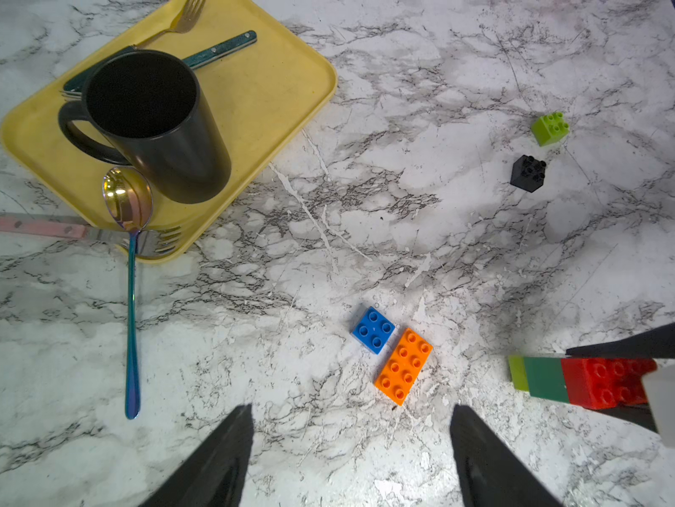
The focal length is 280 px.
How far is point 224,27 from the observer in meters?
0.35

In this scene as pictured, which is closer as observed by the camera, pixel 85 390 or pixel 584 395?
pixel 584 395

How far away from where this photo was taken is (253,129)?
0.32m

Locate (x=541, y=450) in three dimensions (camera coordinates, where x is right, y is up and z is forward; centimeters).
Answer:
(20.4, -18.4, 27.2)

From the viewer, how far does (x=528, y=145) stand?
366 mm

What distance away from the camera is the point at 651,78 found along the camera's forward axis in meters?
0.43

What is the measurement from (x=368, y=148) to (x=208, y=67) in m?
0.20

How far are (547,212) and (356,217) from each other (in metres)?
0.24

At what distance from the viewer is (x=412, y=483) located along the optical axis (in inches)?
9.97

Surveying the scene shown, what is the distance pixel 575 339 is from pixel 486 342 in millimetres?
109

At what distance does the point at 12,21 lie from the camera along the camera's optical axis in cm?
32.3

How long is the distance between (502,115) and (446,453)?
1.264 ft

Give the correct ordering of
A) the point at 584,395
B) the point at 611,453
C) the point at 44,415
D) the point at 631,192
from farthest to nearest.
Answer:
the point at 631,192
the point at 611,453
the point at 44,415
the point at 584,395

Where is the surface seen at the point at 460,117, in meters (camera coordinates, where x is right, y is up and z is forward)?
(0.160, 0.164, 0.364)

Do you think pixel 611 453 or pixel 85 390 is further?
pixel 611 453

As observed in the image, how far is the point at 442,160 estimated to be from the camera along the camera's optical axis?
0.34 meters

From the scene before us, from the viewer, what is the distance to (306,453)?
25.1 cm

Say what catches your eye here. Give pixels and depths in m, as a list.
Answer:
- green block (546, 380): 0.225 m
